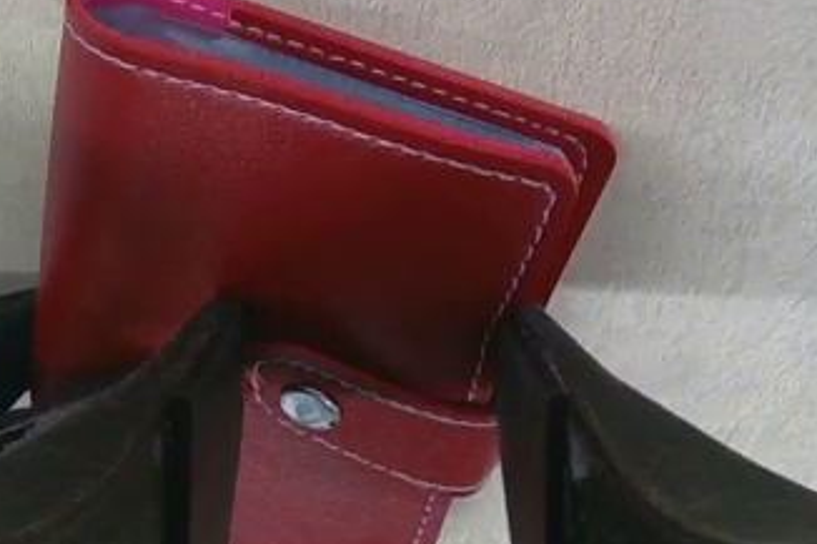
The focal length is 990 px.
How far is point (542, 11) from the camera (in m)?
0.13
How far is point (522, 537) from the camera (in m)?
0.13
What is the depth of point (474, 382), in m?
0.14
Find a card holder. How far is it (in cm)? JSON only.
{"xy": [246, 151], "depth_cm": 12.7}
